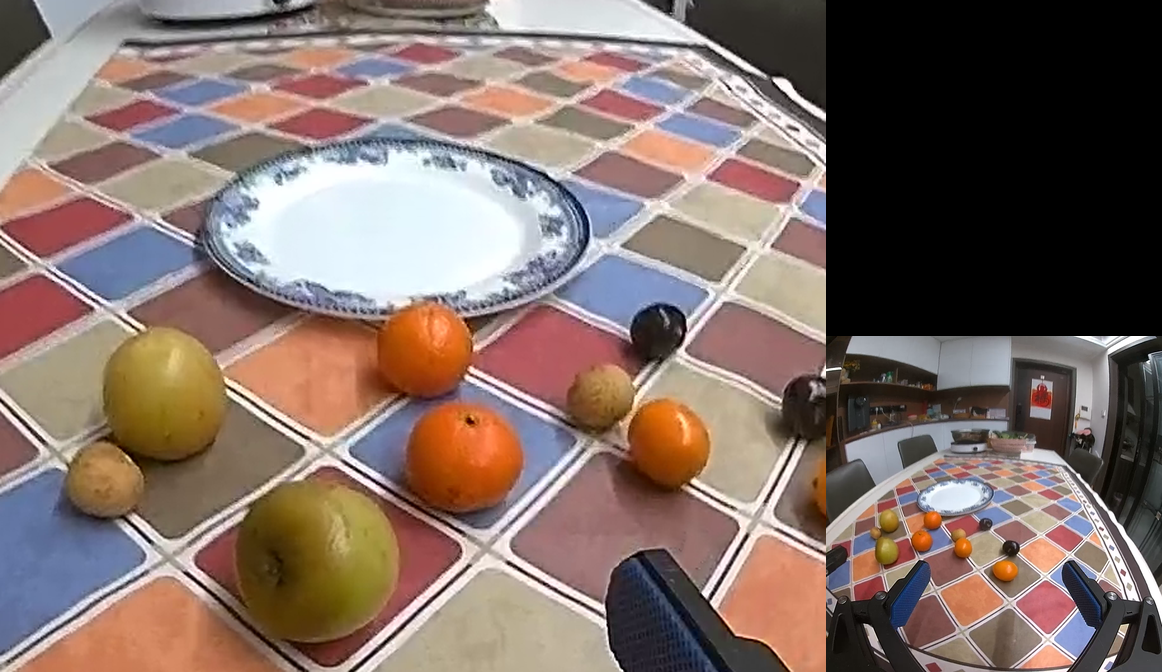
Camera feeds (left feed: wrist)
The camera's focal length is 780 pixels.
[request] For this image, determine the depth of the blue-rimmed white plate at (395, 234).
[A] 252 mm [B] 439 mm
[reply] B
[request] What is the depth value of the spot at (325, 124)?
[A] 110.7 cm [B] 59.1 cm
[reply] B
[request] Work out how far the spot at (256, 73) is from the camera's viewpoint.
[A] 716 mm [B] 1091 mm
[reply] A
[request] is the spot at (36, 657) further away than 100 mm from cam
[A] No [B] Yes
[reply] B
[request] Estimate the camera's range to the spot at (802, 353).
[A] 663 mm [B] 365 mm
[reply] B
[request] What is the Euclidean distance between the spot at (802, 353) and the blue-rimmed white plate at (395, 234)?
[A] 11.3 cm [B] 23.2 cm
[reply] B
